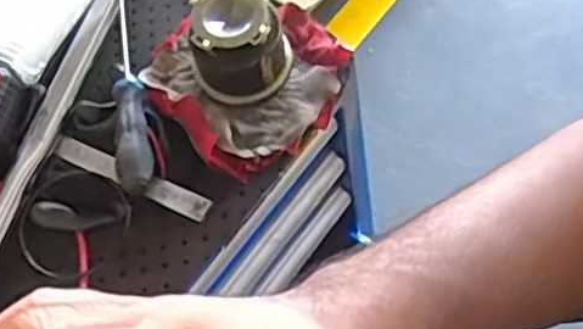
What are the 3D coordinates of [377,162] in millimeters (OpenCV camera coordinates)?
(203, -4, 1753)

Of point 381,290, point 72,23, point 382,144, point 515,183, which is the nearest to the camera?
point 381,290

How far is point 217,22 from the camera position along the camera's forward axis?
57.0 cm

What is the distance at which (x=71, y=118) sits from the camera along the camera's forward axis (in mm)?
630

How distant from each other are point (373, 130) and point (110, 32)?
1.18 metres

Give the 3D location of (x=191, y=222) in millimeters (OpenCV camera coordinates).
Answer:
(-75, 44, 584)

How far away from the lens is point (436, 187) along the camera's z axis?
68.87 inches

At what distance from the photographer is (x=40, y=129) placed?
62.2 centimetres

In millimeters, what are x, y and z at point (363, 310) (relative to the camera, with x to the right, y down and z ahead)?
(28, 57, 293)

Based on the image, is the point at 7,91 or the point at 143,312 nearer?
the point at 143,312

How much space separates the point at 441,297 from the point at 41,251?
380 mm

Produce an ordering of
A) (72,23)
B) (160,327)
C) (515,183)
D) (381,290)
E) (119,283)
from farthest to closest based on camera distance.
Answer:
(72,23), (119,283), (515,183), (381,290), (160,327)

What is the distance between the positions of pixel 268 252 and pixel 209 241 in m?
0.14

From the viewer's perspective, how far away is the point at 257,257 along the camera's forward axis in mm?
710

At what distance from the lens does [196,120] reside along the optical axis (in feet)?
1.98

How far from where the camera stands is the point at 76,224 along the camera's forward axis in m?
0.60

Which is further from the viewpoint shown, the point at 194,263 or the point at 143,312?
the point at 194,263

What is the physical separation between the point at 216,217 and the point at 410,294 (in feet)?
0.99

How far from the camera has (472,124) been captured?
1.81 meters

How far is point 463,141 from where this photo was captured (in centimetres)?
180.7

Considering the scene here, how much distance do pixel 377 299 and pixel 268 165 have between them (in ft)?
1.04

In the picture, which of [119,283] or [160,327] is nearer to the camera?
[160,327]

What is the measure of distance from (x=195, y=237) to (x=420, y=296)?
307 mm
